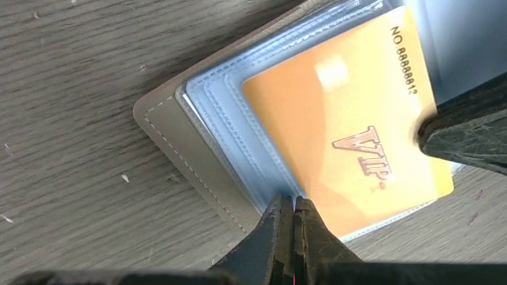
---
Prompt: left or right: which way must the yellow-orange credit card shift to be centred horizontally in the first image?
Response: Left

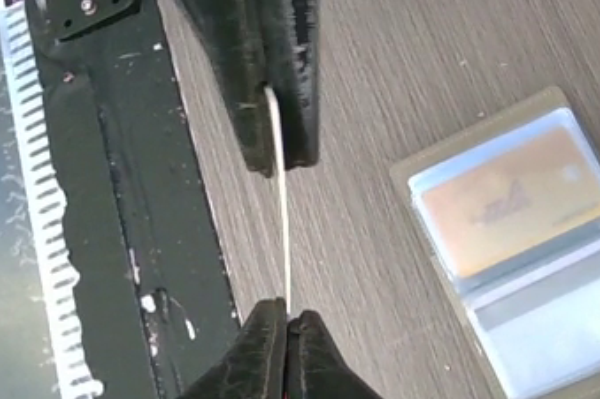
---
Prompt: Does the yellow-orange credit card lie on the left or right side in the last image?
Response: Right

